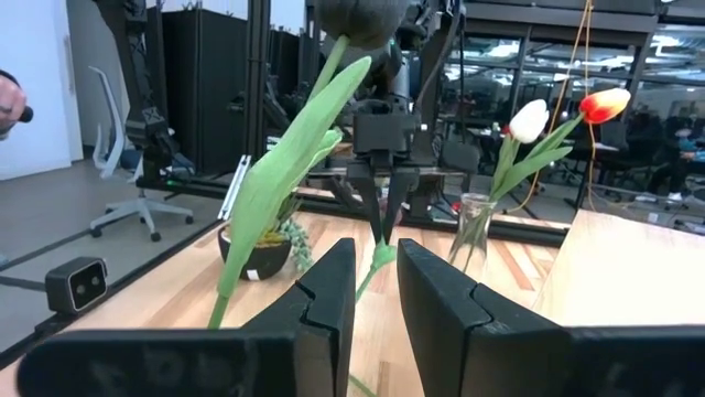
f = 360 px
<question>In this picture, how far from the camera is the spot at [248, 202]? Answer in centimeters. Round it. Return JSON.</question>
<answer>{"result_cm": 14}</answer>
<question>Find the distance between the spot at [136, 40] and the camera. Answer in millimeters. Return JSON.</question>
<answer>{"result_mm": 709}</answer>
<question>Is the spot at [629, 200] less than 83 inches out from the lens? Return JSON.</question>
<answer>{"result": false}</answer>
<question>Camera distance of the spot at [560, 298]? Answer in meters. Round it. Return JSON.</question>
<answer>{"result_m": 0.23}</answer>
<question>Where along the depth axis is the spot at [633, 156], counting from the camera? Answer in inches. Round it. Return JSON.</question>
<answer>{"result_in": 163}</answer>
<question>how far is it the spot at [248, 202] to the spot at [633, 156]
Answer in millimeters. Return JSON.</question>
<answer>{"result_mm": 5230}</answer>
